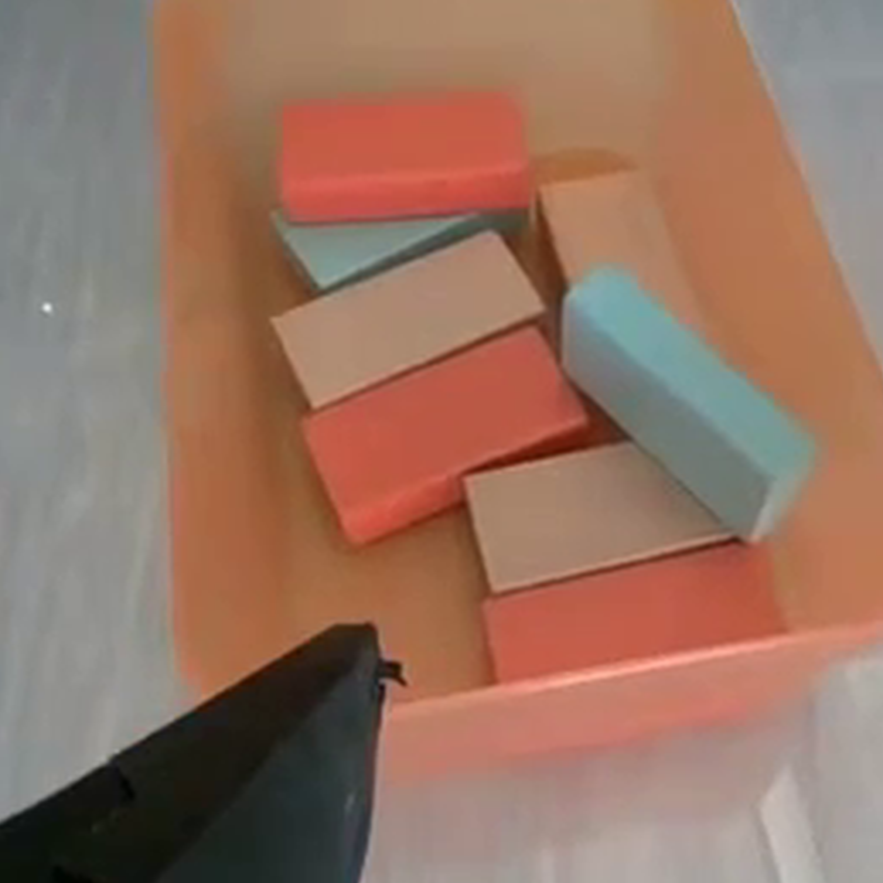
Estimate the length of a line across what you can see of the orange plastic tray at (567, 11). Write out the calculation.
Real size: about 12.6 cm
Edges: (164, 382), (849, 306)
Size in pixels = sqrt((849 - 164)^2 + (382 - 306)^2) = 689 px
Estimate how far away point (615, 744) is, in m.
0.235
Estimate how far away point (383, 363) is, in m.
0.256
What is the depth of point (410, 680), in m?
0.238
